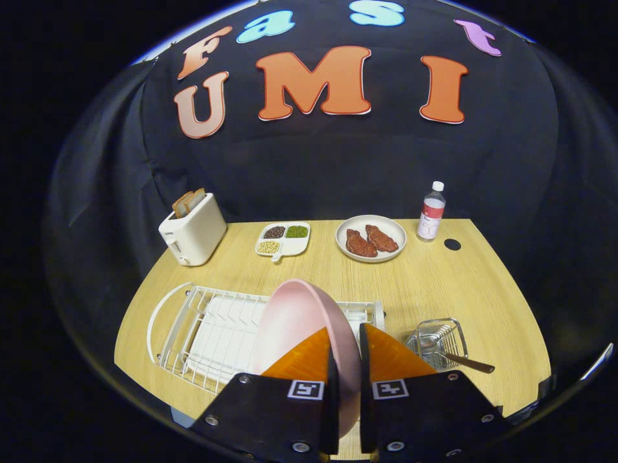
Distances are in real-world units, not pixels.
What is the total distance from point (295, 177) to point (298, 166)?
0.163 ft

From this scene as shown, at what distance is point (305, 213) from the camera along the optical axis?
2.597 feet

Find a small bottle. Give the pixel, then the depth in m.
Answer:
(431, 211), 0.471 m

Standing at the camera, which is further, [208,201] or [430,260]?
[208,201]

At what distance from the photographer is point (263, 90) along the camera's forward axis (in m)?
0.514

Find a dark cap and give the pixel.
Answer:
[452, 244]

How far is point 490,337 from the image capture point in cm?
24.0

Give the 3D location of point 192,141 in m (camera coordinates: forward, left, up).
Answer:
(0.667, 0.478, 0.404)

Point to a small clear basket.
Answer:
(438, 338)

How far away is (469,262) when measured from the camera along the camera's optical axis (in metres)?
0.425

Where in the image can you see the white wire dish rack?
(212,328)

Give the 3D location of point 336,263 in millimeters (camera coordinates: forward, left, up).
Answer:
(515, -67, -93)

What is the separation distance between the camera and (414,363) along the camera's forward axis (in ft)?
0.245

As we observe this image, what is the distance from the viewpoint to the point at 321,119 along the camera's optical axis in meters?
0.554

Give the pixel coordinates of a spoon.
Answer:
[463,361]

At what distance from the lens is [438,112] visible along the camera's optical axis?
1.465 ft

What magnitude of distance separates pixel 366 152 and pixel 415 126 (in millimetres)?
184

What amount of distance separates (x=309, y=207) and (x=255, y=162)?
0.274 m

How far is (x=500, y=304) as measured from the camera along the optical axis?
0.958ft

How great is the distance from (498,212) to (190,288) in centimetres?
111.0

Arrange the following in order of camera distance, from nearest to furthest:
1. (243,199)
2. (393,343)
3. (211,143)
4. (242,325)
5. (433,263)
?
(393,343) < (242,325) < (433,263) < (211,143) < (243,199)

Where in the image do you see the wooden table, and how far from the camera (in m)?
(431, 290), 0.388 m
